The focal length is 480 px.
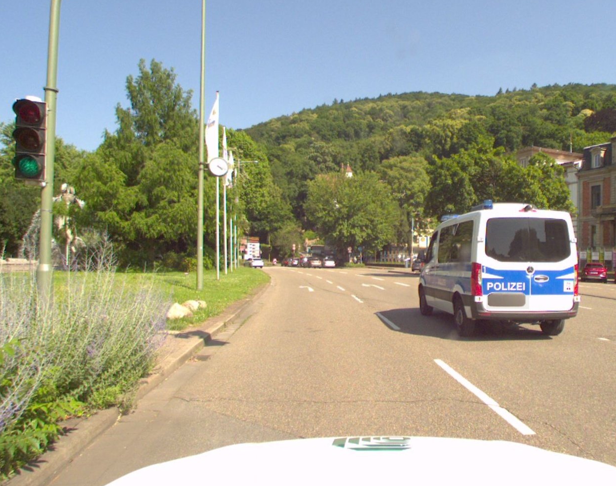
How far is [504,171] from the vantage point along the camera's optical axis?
30915mm

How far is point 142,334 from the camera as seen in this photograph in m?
5.51

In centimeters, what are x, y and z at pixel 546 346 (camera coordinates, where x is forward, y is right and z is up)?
(745, 392, -167)

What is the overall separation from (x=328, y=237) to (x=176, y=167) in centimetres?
3917

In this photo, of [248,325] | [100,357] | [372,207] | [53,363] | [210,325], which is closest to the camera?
[53,363]

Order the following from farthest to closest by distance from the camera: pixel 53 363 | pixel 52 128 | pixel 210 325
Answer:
pixel 210 325
pixel 52 128
pixel 53 363

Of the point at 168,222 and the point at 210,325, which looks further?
the point at 168,222

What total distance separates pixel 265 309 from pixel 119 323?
8.86 m

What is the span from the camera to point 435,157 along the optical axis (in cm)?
3411

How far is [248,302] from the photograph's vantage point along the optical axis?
15328 mm

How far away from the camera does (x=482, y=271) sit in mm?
7898

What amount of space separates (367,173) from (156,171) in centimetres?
4449

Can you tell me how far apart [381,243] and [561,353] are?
6960 centimetres

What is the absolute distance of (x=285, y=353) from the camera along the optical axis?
7.63 metres

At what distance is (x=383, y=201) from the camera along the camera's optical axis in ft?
243

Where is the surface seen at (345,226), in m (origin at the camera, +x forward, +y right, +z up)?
(69.21, 5.70, 2.22)

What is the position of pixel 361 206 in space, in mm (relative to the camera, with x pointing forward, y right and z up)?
(69319, 7984, 5178)

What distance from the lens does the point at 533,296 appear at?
7678 millimetres

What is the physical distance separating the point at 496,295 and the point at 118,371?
5.63 metres

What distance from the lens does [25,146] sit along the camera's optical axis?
541 cm

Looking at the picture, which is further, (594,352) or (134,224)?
(134,224)

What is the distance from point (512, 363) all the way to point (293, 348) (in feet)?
11.5

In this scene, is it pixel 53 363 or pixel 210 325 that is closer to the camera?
pixel 53 363
